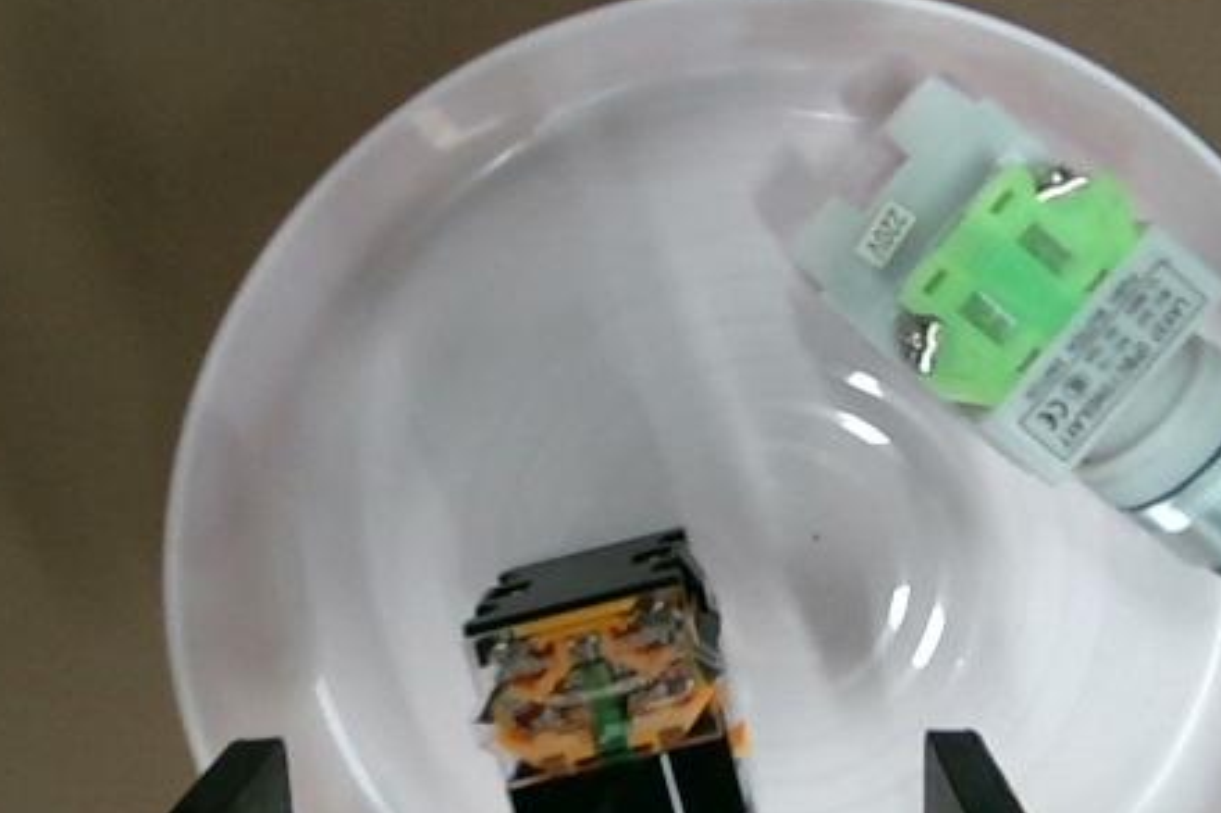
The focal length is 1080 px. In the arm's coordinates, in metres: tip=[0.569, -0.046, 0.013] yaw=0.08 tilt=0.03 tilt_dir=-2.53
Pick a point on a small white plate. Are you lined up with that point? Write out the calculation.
Small white plate: pixel (534, 337)
Spot straight below the gripper: (607, 753)
Error right in the picture ≈ -0.012 m
Error up in the picture ≈ 0.062 m
Picture right, in the arm's axes = (cos(yaw), sin(yaw)) = (cos(0.08), sin(0.08)) = (0.997, 0.080)
Picture up, in the arm's axes = (-sin(yaw), cos(yaw)) = (-0.080, 0.997)
Move = error right × picture right + error up × picture up = -0.012 × (0.997, 0.080) + 0.062 × (-0.080, 0.997) = (-0.017, 0.061) m
Target = tip + move = (0.569, -0.046) + (-0.017, 0.061) = (0.552, 0.015) m
Distance to move = √((-0.017)² + 0.061²) = 0.063 m
Lined up (within 0.02 m)? 0.063 ≥ 0.02, so no
